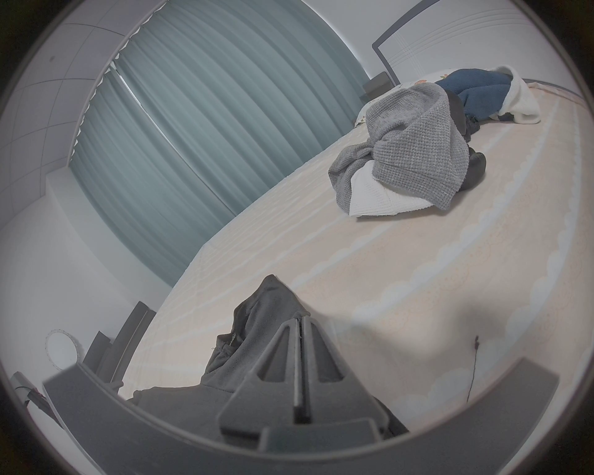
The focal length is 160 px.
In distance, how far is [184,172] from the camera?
1.251m

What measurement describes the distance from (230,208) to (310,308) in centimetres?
149.4

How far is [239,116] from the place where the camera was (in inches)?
41.83

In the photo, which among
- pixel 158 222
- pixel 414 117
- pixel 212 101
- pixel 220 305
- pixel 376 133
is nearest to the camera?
pixel 414 117

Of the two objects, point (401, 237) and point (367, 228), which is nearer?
point (401, 237)

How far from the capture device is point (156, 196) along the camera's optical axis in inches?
52.42

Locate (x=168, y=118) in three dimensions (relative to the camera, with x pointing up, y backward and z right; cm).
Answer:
(104.7, -96.2, -112.2)

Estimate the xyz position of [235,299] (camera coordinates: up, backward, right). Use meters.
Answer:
(-0.114, -0.271, -0.111)

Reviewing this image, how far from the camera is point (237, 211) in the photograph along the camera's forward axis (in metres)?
1.478

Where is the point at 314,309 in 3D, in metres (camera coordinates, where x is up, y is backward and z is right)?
(-0.072, -0.153, 0.018)

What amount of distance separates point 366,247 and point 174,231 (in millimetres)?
2025

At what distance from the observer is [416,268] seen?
4.51 inches

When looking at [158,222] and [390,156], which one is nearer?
[390,156]

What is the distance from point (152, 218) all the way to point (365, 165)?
7.048 ft

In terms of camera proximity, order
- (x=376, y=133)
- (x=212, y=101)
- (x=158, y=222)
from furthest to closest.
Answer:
(x=158, y=222) → (x=212, y=101) → (x=376, y=133)

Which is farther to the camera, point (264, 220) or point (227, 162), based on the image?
point (227, 162)

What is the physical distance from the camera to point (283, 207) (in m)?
0.513

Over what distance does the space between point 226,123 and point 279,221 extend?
47.90 inches

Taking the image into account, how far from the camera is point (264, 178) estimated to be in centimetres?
133.7

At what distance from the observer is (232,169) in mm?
1281

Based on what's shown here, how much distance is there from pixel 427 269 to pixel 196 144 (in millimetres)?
1642

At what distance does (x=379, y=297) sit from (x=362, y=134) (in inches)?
29.26

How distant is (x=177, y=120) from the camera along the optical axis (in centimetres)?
99.2
